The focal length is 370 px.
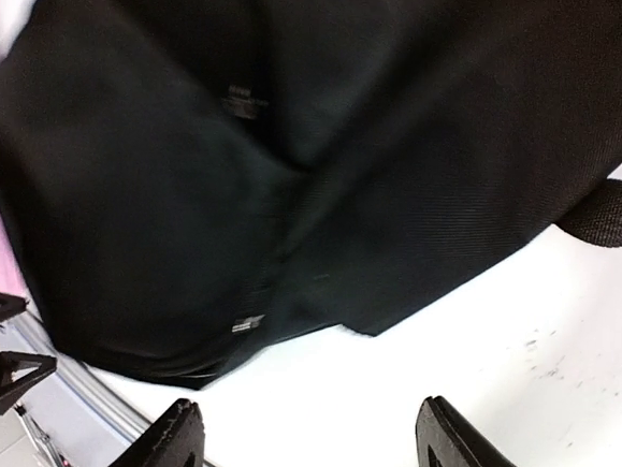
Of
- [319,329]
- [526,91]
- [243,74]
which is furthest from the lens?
[319,329]

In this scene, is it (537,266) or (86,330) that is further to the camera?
(86,330)

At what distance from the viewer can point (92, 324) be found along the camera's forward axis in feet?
0.70

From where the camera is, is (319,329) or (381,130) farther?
(319,329)

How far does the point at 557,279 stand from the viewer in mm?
154

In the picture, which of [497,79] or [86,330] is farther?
[86,330]

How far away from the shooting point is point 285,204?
0.16m

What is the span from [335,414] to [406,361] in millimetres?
76

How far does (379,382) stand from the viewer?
21.6cm

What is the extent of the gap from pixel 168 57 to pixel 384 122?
0.10 meters

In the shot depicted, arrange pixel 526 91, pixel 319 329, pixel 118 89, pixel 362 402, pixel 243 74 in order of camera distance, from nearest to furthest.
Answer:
pixel 526 91, pixel 243 74, pixel 319 329, pixel 118 89, pixel 362 402

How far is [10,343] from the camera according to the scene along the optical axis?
531 mm

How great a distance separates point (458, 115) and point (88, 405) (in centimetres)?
54.1

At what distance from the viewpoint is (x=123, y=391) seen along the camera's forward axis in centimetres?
37.3

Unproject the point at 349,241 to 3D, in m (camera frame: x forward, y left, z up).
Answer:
(0.141, -0.015, -0.003)

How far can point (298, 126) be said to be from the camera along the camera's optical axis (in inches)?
5.35

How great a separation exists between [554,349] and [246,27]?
0.22m

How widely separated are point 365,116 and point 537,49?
0.06 m

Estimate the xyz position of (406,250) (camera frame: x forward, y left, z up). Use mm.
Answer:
(138, -36, -7)

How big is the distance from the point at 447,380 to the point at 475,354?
25mm

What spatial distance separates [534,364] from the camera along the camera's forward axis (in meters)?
0.17

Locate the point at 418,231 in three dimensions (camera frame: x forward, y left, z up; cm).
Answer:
(13.2, -3.9, 0.1)

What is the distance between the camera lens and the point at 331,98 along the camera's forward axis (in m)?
0.13
